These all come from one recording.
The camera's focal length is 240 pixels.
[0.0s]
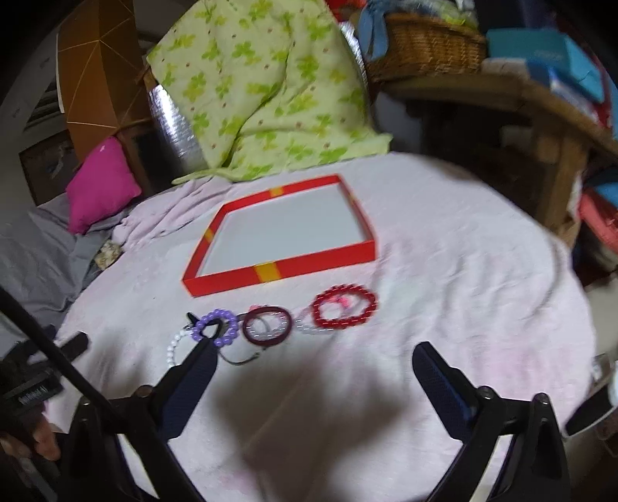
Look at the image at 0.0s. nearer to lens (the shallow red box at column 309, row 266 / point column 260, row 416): point column 260, row 416
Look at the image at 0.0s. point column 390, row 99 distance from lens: 32.1 inches
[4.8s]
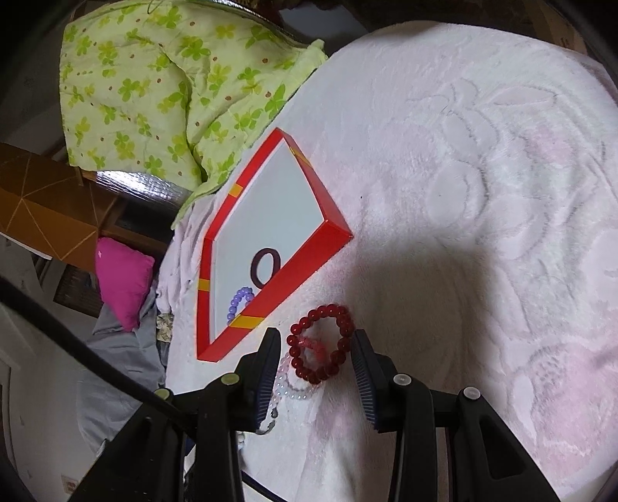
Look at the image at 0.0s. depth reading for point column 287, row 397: 7.4 inches
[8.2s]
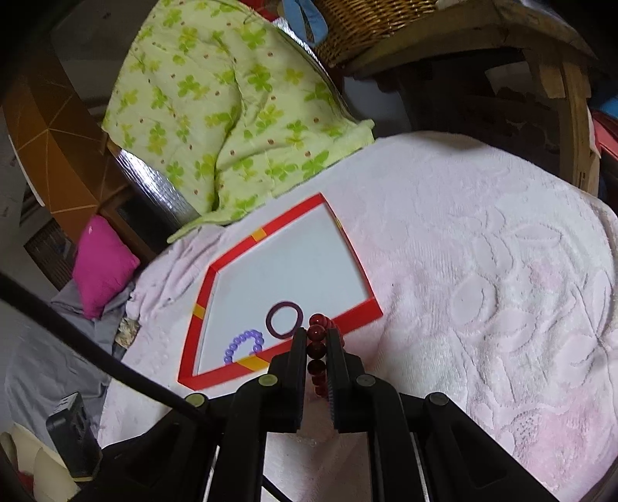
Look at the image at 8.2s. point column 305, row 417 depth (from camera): 6.9 inches
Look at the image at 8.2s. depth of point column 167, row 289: 23.8 inches
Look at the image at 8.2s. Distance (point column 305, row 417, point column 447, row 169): 15.2 inches
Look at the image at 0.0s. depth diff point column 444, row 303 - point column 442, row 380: 5.9 inches
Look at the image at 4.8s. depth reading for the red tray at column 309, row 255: 7.3 inches
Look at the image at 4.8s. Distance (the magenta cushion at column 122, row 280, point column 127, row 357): 12.9 inches
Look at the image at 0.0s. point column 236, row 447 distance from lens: 6.1 inches
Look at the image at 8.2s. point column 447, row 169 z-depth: 12.1 inches
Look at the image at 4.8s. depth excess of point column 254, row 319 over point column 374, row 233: 2.6 inches
